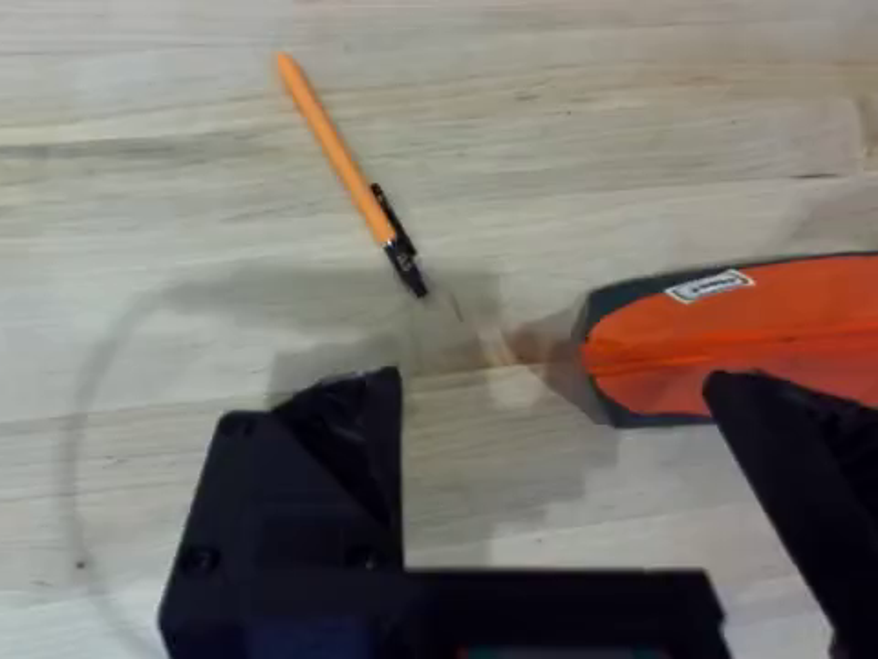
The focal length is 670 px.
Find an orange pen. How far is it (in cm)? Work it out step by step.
Position in the image: (370, 202)
Endpoints: (283, 53), (424, 295)
Size in the image = √((424 − 283)² + (295 − 53)²) = 280 px
Real size ≈ 14.5 cm
Depth = focal length × real size ÷ size in the image = 670 × 14.5 ÷ 280 = 34.7 cm
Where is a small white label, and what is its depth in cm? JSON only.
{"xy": [728, 280], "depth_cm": 33.1}
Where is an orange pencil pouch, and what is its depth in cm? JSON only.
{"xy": [867, 326], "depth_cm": 27.9}
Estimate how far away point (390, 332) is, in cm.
35.4
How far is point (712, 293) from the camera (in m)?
0.323
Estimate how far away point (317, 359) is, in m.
0.349
